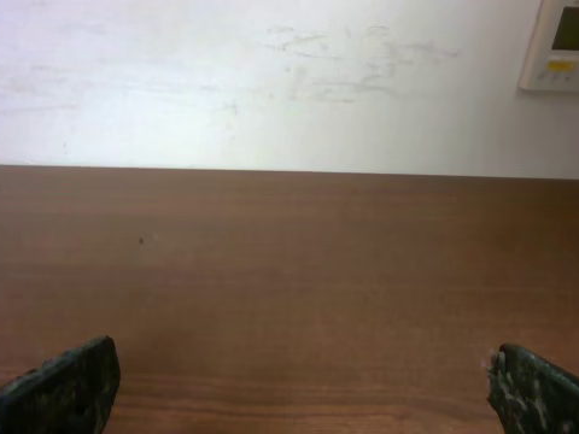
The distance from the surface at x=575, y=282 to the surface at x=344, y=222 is 10 inches.
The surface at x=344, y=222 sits 19 inches from the camera.
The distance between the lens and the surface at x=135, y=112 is 23 inches.
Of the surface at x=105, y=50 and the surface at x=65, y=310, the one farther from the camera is the surface at x=105, y=50.
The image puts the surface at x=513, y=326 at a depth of 13 inches.
